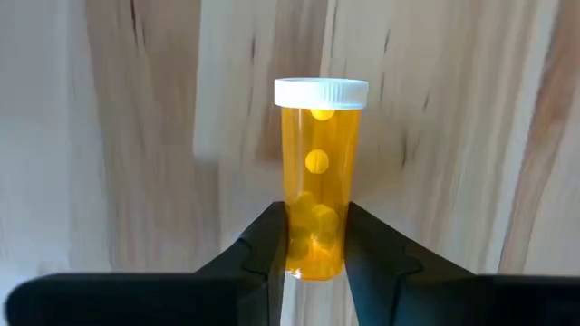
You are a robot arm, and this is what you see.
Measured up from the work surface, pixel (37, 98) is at 0 mm.
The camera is 116 mm above the work surface.
